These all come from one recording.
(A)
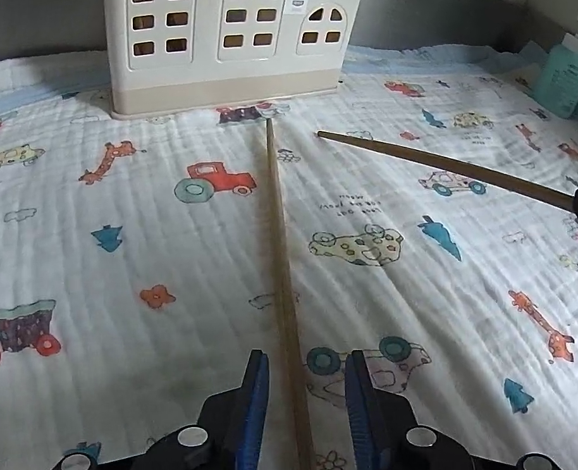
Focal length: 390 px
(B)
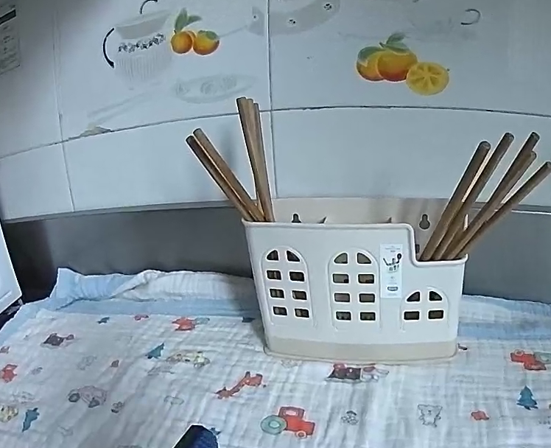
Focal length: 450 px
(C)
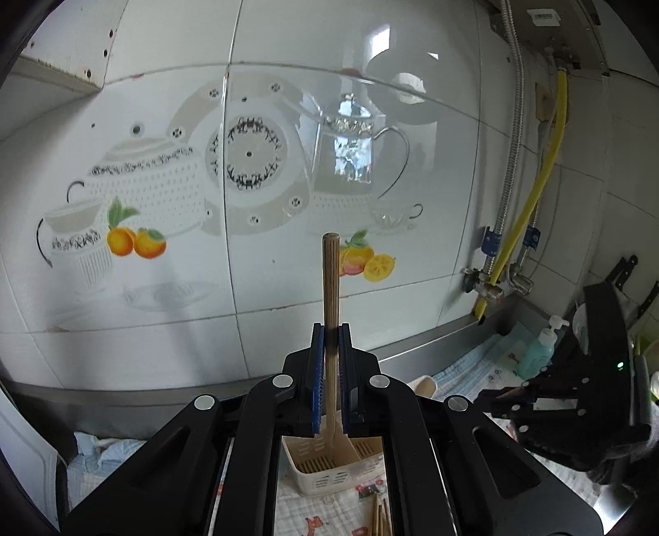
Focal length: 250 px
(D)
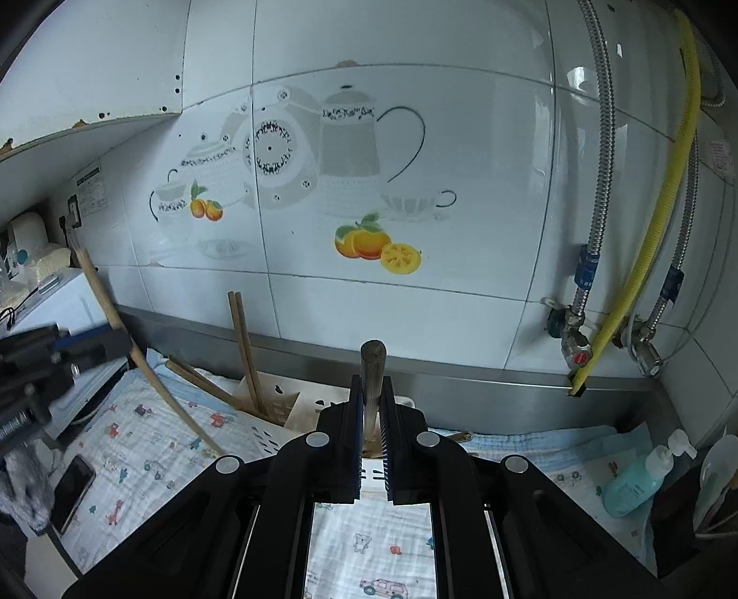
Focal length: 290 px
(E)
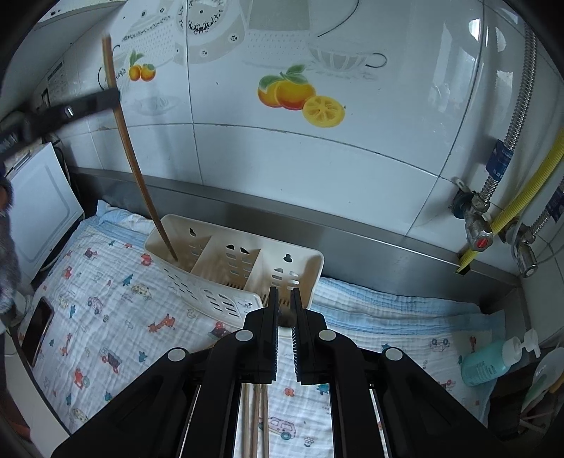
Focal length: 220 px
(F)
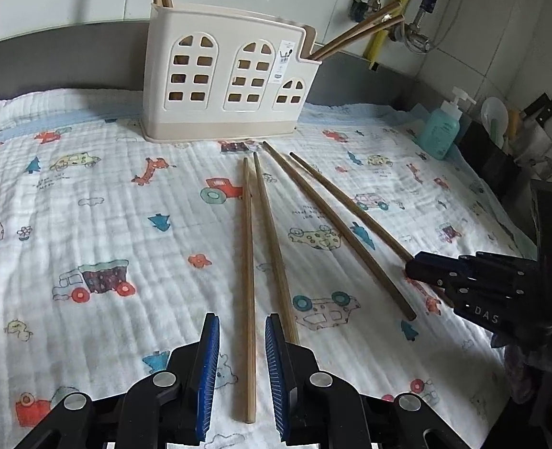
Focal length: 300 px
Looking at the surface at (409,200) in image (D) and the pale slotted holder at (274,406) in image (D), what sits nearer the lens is the surface at (409,200) in image (D).
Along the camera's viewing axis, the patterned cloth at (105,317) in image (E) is 274 mm out.
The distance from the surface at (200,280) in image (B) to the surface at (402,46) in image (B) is 361 mm.
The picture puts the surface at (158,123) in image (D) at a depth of 282 mm.
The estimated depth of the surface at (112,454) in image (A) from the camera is 111 mm.
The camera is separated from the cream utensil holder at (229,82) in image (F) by 270 mm.
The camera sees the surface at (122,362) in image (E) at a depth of 232 mm.
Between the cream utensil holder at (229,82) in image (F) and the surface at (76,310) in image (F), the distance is 244 mm.
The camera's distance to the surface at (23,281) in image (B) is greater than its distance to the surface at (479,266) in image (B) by 232 mm.
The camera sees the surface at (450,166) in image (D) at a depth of 260 mm.
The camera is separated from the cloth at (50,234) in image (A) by 174 mm.
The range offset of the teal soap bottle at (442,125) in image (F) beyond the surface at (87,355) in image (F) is 379 mm.
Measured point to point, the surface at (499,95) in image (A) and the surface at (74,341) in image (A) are 492 mm apart.
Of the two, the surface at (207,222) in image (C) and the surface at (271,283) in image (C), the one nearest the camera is the surface at (207,222) in image (C).
